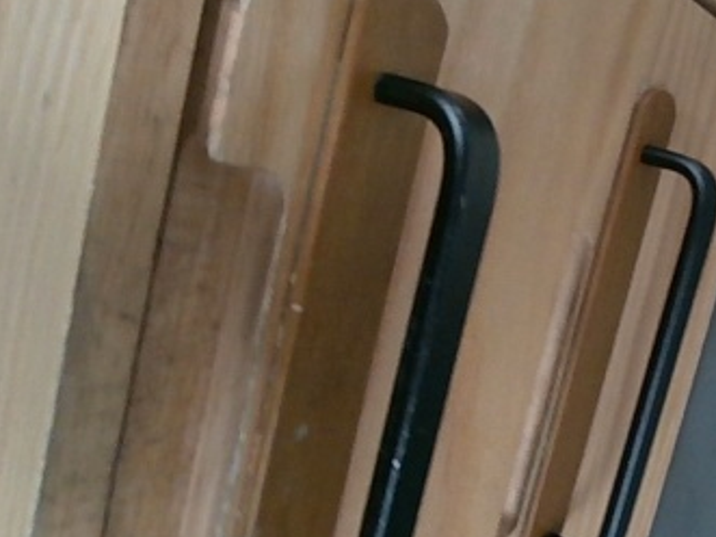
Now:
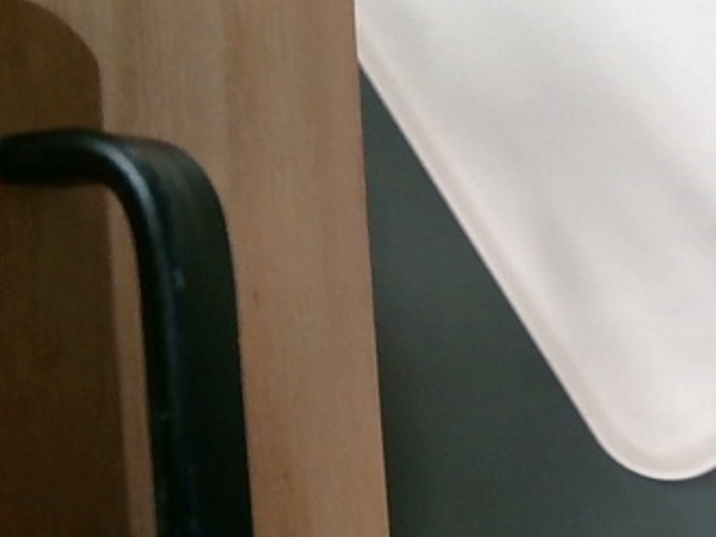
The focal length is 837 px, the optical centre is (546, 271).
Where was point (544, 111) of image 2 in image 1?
out of view
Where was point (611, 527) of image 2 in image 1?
out of view
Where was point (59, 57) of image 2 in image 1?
moved
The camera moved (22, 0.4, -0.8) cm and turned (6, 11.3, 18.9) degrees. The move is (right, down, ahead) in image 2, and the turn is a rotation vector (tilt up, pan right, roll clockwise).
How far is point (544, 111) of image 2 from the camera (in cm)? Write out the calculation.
In image 1: out of view, so can't triangulate
Estimated depth ≈ 37.2 cm
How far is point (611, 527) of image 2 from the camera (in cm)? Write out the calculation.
In image 1: out of view, so can't triangulate
Estimated depth ≈ 37.1 cm
